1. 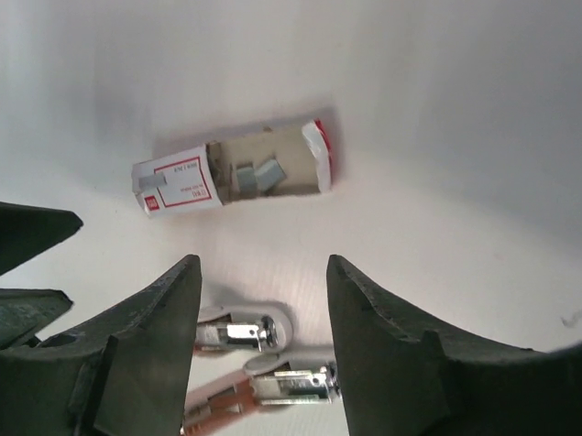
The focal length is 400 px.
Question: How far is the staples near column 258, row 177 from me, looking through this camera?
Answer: 22.5 cm from the camera.

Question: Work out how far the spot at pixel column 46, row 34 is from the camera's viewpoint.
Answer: Depth: 31.9 cm.

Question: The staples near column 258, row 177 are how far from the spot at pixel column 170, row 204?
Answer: About 6.7 cm.

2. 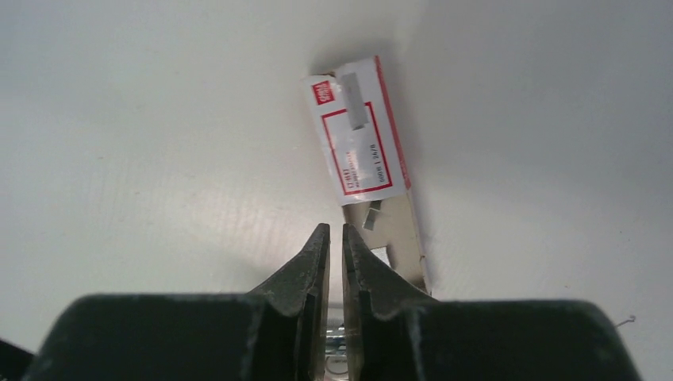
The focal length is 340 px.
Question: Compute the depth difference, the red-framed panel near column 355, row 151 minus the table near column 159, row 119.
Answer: Something like -2.9 cm.

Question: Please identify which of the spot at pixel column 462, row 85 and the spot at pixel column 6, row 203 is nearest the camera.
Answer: The spot at pixel column 462, row 85 sits closer.

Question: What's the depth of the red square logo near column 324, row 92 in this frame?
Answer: It's roughly 16.4 cm from the lens.

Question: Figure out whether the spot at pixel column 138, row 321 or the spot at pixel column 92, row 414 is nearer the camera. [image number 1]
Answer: The closer one is the spot at pixel column 92, row 414.

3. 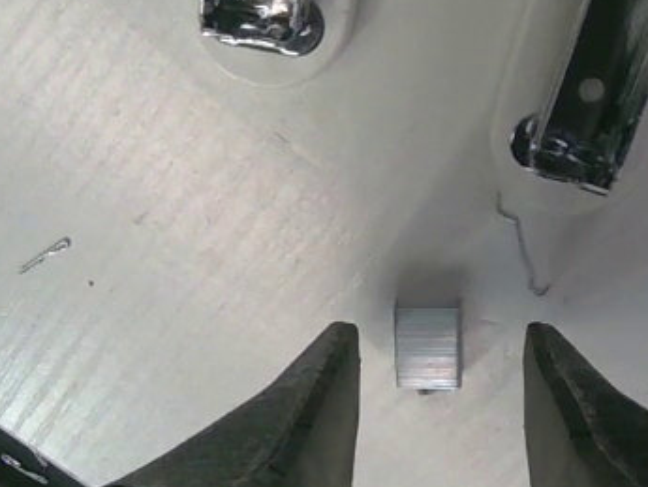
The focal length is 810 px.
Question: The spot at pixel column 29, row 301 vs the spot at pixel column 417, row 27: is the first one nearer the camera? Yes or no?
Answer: no

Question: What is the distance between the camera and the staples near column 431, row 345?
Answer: Somewhere near 15.6 cm.

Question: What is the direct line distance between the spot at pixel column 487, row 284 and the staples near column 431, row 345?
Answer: It comes to 1.6 cm.

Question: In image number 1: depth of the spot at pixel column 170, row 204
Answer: That's 25.1 cm.

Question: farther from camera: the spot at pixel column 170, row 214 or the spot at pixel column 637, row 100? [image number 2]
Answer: It's the spot at pixel column 170, row 214.

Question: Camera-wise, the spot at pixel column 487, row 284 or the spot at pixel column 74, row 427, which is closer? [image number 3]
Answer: The spot at pixel column 487, row 284 is the nearer one.

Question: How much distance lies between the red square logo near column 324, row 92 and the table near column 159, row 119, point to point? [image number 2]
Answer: ~10.3 cm

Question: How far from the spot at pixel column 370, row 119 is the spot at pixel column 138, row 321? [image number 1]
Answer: Roughly 14.7 cm.

